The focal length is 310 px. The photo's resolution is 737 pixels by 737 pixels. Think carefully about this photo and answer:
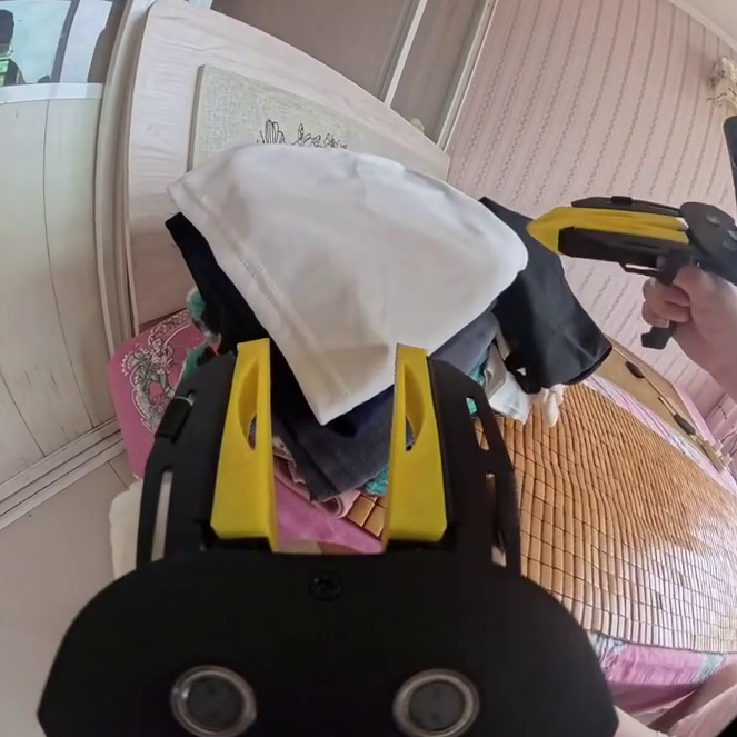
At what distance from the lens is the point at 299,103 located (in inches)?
23.15

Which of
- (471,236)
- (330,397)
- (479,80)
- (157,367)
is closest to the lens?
(330,397)

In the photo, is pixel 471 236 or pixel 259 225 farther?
pixel 471 236

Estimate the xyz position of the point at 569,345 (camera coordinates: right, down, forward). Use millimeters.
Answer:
(340, -33, 471)

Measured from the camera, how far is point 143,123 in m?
0.344

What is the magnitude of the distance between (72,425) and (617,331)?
2916mm

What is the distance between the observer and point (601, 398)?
103.0 centimetres

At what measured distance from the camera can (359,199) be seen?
0.275 metres

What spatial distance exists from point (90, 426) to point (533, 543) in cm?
119.7

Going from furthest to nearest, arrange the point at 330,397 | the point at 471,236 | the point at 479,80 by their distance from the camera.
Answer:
the point at 479,80 → the point at 471,236 → the point at 330,397

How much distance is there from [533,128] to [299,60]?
191.8cm

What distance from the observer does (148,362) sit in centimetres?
47.9

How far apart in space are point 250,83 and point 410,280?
2.027 feet

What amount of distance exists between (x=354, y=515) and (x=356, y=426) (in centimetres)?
23.1

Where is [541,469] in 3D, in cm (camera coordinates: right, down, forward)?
(38.2, 22.5, 62.0)

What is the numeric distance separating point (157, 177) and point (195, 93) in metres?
0.180

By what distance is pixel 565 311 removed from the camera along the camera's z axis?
521 mm

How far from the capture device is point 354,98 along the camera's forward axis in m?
0.744

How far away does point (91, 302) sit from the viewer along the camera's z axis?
1.903 feet

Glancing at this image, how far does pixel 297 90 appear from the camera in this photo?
0.558 m

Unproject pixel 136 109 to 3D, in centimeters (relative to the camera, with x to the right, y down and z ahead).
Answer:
(-38.8, -43.6, 31.5)

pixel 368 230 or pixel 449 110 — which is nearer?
pixel 368 230

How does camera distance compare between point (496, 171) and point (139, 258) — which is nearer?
point (139, 258)
